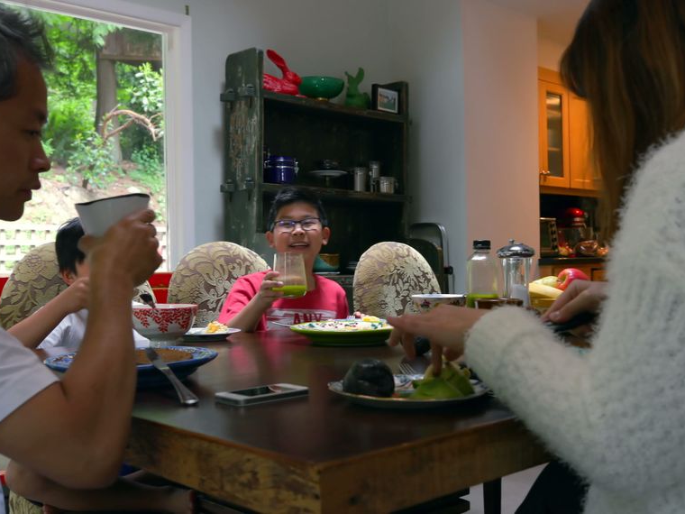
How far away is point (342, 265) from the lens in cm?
500

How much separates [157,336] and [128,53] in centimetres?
279

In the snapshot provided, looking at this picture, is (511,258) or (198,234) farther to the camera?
(198,234)

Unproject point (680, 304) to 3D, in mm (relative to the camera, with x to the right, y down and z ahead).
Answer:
(309, 43, 675)

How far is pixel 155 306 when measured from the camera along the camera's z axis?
5.63 feet

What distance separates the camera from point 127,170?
162 inches

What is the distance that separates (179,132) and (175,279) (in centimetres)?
167

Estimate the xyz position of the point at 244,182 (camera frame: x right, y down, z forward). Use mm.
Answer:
(-548, -417, 4139)

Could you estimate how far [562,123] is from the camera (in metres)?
5.97

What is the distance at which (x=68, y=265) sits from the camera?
214cm

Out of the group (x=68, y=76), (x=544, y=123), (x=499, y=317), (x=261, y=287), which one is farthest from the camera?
(x=544, y=123)

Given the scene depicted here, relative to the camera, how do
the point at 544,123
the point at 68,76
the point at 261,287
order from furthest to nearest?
the point at 544,123
the point at 68,76
the point at 261,287

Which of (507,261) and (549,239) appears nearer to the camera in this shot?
(507,261)

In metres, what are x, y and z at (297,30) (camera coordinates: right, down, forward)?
(-0.29, -1.46, 4.76)

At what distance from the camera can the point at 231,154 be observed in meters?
4.29

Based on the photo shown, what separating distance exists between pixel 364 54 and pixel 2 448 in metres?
4.72

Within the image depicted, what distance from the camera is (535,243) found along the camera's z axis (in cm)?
544

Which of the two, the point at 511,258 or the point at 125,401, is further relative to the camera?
the point at 511,258

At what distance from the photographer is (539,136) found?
18.5ft

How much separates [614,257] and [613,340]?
0.32 feet

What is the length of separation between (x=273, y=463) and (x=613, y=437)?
32cm

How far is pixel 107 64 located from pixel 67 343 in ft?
8.07

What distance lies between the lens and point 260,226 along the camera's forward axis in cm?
411
